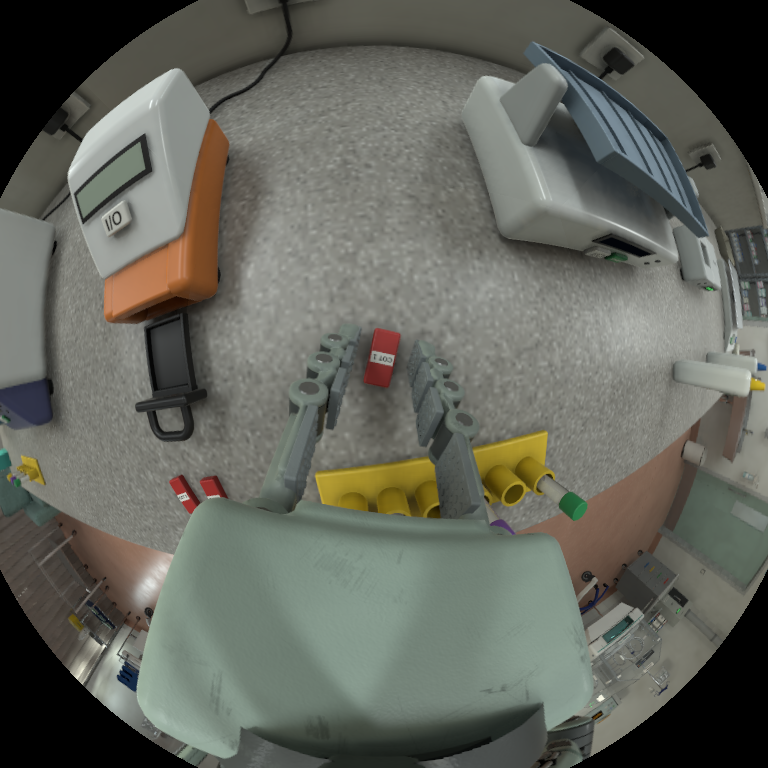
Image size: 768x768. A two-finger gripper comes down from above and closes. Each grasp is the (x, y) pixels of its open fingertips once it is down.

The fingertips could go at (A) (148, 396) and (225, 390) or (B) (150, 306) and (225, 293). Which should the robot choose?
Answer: A

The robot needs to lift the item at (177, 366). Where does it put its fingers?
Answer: [[146, 386], [219, 365]]

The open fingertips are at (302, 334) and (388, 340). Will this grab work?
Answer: No

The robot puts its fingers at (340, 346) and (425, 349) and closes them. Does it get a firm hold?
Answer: Yes

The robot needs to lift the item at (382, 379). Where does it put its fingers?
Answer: [[352, 351], [409, 363]]

